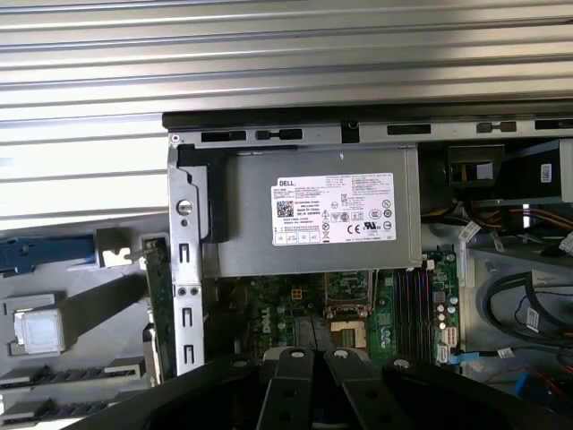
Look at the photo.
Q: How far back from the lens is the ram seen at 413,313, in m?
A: 0.364 meters.
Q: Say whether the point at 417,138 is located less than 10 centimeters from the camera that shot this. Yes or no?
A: No.
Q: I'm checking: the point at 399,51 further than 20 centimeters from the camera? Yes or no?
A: Yes.
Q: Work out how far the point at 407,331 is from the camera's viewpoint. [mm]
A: 364 millimeters.
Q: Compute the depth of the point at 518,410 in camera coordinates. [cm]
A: 7.8 centimeters.
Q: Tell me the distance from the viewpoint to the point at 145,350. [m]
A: 0.300 meters.
